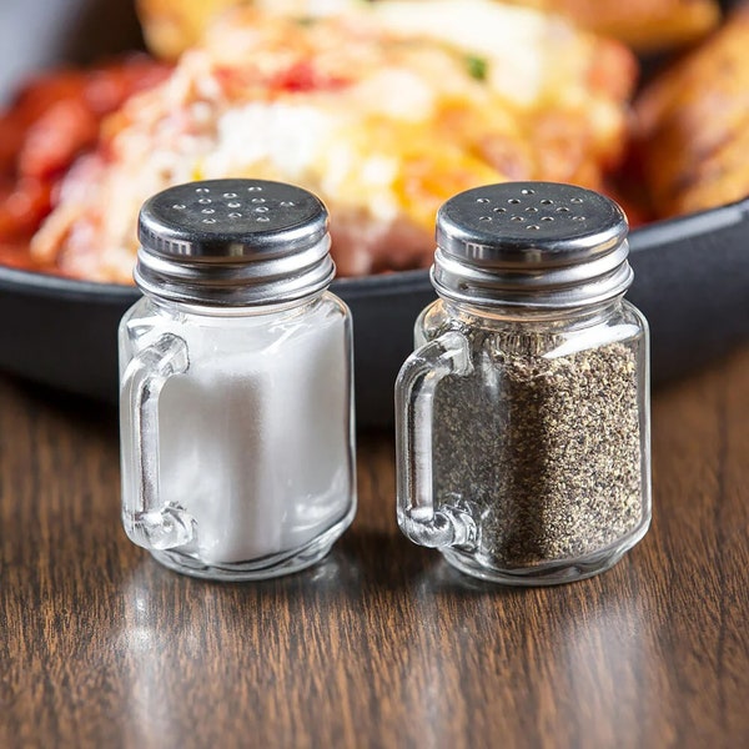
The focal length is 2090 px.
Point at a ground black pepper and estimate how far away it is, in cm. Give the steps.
Location: (541, 450)
Endpoints: (521, 335), (563, 559)
Size in the image = sqrt((563 - 521)^2 + (559 - 335)^2) = 228 px
Real size ≈ 4.2 cm
Depth = focal length * real size / size in the image = 2090 * 4.2 / 228 = 38.5 cm
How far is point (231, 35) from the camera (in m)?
0.505
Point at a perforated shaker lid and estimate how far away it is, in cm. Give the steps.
Location: (532, 245)
Endpoints: (437, 245), (627, 247)
Size in the image = sqrt((627 - 437)^2 + (247 - 245)^2) = 190 px
Real size ≈ 3.4 cm
Depth = focal length * real size / size in the image = 2090 * 3.4 / 190 = 37.4 cm
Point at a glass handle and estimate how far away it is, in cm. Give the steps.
Location: (421, 443)
Endpoints: (426, 546), (431, 341)
Size in the image = sqrt((431 - 426)^2 + (546 - 341)^2) = 205 px
Real size ≈ 3.8 cm
Depth = focal length * real size / size in the image = 2090 * 3.8 / 205 = 38.7 cm
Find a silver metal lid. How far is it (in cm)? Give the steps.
Location: (234, 242)
Endpoints: (141, 242), (328, 242)
Size in the image = 328 - 141 = 187 px
Real size ≈ 3.4 cm
Depth = focal length * real size / size in the image = 2090 * 3.4 / 187 = 38.0 cm
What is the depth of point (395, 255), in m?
0.458
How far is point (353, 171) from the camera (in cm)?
45.4
